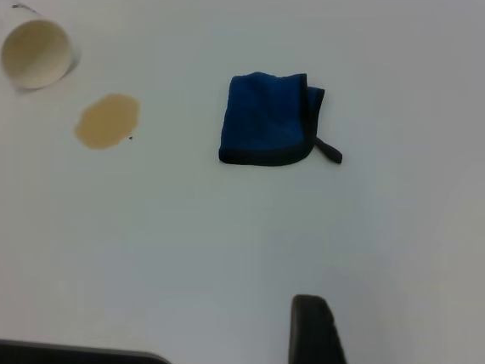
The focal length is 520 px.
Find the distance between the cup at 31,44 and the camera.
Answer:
63.5 centimetres
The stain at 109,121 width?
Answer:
8.5 centimetres
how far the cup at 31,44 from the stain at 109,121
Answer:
13.6 centimetres
